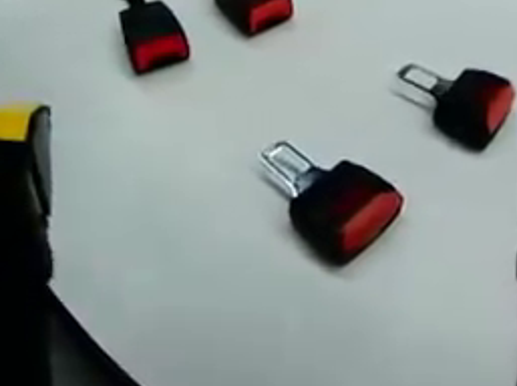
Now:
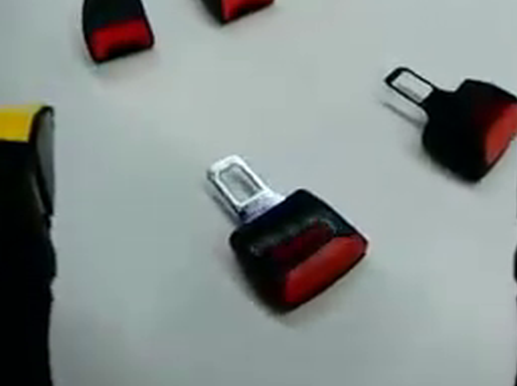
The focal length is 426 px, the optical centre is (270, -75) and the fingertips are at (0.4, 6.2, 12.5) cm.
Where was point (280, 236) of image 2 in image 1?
[331, 198]
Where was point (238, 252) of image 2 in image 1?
[294, 216]
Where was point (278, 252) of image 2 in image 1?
[332, 210]
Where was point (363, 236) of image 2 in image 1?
[399, 193]
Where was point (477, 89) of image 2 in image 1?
[475, 76]
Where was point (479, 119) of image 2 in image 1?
[480, 100]
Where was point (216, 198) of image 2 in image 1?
[266, 177]
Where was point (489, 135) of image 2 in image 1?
[490, 112]
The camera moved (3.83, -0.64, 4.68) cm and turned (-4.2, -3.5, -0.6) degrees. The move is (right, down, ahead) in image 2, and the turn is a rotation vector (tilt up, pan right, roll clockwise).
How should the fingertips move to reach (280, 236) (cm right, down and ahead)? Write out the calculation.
Same point in image 1: (331, 198)
Lens distortion: too large to triangulate
Estimated depth: about 14.8 cm
Right of the camera: about 0.4 cm
Down from the camera: about 13.5 cm
From the fingertips = (right, down, depth) - fingertips = (0.4, 13.5, 14.8) - (0.4, 6.2, 12.5) = (0.0, 7.3, 2.3) cm
Between the fingers? no
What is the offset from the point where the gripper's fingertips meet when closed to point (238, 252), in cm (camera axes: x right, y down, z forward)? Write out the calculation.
Same point in image 1: (294, 216)
Lens distortion: too large to triangulate
Estimated depth: about 14.8 cm
Right of the camera: about -1.4 cm
Down from the camera: about 14.6 cm
From the fingertips = (right, down, depth) - fingertips = (-1.4, 14.6, 14.8) - (0.4, 6.2, 12.5) = (-1.8, 8.4, 2.3) cm
Between the fingers? no
